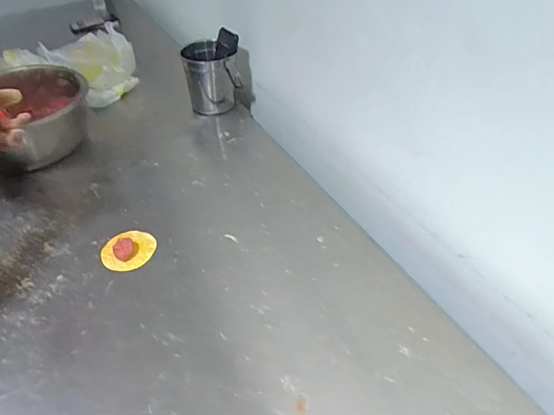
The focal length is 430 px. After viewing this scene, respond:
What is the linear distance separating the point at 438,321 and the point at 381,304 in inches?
2.82

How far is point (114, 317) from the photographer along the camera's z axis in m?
0.585

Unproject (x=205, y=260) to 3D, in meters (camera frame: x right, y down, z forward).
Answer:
(-0.110, 0.082, 0.656)

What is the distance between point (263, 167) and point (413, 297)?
1.222 feet

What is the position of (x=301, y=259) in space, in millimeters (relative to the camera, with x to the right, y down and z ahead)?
(37, 80, 656)

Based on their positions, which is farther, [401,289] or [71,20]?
[71,20]

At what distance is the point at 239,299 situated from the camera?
1.989 feet

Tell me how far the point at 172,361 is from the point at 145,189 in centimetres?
37.1

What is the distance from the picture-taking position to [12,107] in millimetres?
602

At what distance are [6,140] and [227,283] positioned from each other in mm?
363

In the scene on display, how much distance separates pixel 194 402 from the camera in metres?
0.497

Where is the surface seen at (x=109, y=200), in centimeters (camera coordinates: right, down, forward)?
(-31.8, -1.4, 79.4)

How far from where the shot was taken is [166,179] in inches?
32.55

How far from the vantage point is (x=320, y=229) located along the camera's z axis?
27.48 inches

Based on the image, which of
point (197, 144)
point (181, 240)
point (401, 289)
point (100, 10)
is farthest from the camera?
point (100, 10)

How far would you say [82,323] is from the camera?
0.576 metres

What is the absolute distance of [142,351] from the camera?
1.792 ft

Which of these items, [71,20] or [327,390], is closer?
[327,390]

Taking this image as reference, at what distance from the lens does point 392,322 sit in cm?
56.8

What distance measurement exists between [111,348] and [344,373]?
0.981ft

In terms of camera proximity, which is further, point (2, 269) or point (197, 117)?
point (197, 117)

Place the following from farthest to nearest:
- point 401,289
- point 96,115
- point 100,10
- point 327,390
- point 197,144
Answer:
point 100,10, point 96,115, point 197,144, point 401,289, point 327,390

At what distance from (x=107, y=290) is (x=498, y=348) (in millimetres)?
546
